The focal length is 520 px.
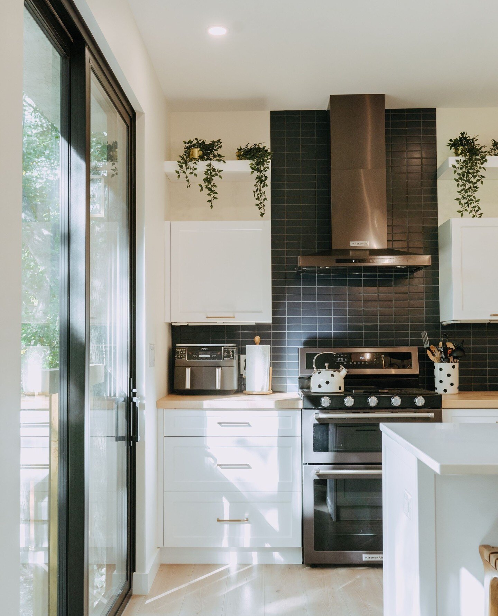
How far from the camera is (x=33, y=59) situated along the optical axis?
1572 mm

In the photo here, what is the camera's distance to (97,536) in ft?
6.91

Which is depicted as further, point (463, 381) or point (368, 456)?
point (463, 381)

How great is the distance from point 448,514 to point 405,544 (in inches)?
8.7

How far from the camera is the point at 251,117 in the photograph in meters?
3.67

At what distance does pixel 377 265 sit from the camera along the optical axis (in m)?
3.23

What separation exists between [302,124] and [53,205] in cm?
239

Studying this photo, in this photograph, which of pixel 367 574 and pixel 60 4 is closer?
pixel 60 4

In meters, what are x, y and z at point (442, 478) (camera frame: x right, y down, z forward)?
(0.59, 0.52, 1.61)

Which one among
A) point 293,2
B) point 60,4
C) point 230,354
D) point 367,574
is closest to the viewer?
point 60,4

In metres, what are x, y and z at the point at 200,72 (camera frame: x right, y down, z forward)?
(-0.29, -1.39, 3.09)

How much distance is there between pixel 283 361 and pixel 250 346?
1.18 feet

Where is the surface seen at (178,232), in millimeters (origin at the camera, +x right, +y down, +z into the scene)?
(-449, -483, 3361)

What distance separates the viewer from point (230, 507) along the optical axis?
300cm

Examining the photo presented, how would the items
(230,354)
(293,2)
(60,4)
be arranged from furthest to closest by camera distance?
(230,354)
(293,2)
(60,4)

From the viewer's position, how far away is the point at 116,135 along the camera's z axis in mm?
2441

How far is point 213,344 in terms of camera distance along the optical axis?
3395 mm

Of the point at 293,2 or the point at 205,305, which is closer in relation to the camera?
the point at 293,2

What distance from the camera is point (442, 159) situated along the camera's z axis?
3.64m

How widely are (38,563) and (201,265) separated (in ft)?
6.87

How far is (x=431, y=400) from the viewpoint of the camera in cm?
299

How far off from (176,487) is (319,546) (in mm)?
871

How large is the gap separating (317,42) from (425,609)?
262cm
